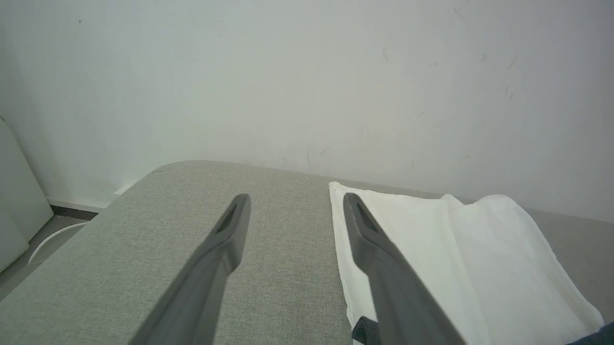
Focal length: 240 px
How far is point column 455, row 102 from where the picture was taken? Roughly 20.3 inches.
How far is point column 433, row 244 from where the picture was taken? Roughly 12.2 inches.
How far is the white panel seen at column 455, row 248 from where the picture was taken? Roughly 12.1 inches.
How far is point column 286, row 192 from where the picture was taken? Roughly 15.2 inches.
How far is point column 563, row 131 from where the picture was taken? Roughly 20.8 inches.
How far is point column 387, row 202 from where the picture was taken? Roughly 15.5 inches.
